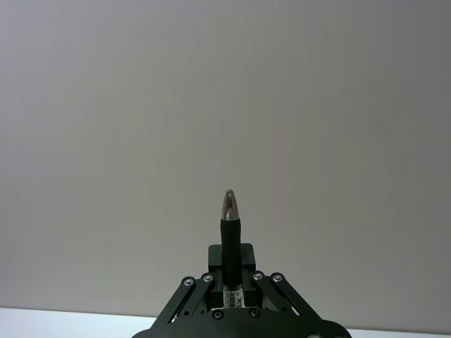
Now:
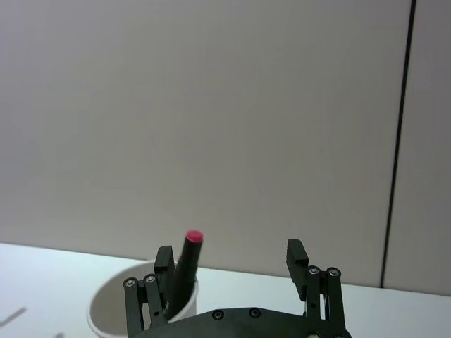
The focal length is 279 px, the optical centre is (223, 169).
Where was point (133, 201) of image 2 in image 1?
[186, 263]
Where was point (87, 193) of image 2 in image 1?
[136, 258]
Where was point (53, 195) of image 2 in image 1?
[101, 262]
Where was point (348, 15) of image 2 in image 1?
[427, 24]
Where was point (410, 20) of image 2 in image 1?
out of view
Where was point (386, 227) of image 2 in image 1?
out of view
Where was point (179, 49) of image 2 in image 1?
[214, 99]
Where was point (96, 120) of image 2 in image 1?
[133, 184]
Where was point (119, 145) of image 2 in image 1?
[162, 207]
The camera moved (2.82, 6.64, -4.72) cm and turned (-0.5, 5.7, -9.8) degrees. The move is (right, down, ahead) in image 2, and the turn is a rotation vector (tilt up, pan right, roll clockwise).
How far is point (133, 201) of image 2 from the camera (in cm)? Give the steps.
In image 1: (186, 263)
Lens distortion: small
Corrected for the turn = (186, 263) rotated by (0.5, -5.7, 9.8) degrees = (142, 252)
Parallax in y = 252 - 201 = 51 px
Pixels from centre = 252 - 169 = 83 px
Depth = (focal length × move down - pixels from centre × move ahead) / parallax = (279 × 6.64 - 83 × (-4.72)) / 51 = (1852.56 - (-391.76)) / 51 = 2244.32 / 51 = 44.0 cm
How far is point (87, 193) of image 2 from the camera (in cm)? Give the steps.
In image 1: (136, 258)
Lens distortion: small
Corrected for the turn = (136, 258) rotated by (0.5, -5.7, 9.8) degrees = (90, 240)
Parallax in y = 240 - 193 = 47 px
Pixels from centre = 240 - 169 = 71 px
Depth = (focal length × move down - pixels from centre × move ahead) / parallax = (279 × 6.64 - 71 × (-4.72)) / 47 = (1852.56 - (-335.12)) / 47 = 2187.68 / 47 = 46.5 cm
